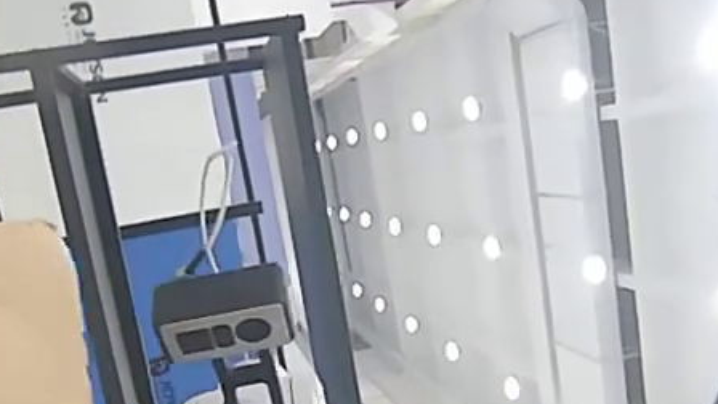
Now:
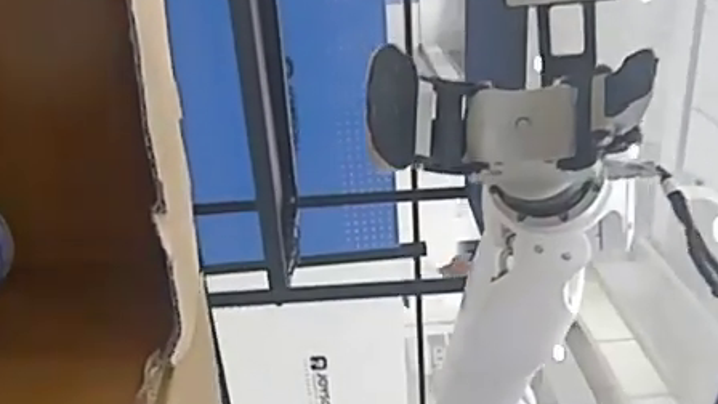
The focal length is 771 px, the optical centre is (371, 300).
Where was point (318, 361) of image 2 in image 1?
out of view
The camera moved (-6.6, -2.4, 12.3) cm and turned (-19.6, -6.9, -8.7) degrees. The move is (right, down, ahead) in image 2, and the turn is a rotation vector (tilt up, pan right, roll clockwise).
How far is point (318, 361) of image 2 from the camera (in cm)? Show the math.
In image 1: out of view, so can't triangulate
Estimated depth ~ 372.7 cm
